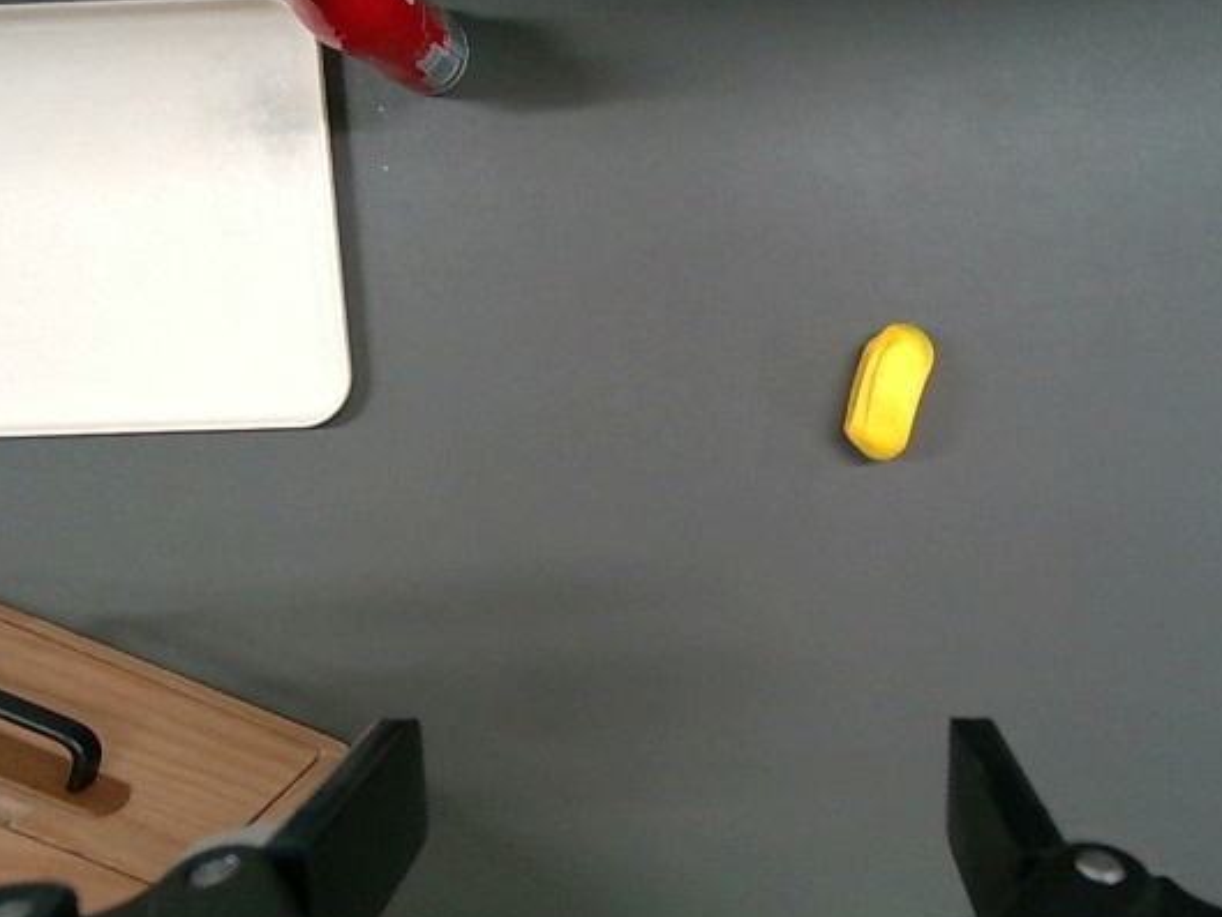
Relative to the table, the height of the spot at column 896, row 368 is 38 millimetres.
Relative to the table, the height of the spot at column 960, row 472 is 0 millimetres.
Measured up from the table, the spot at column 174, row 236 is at 0 millimetres.
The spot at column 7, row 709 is 118 millimetres above the table.
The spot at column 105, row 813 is 129 millimetres above the table.
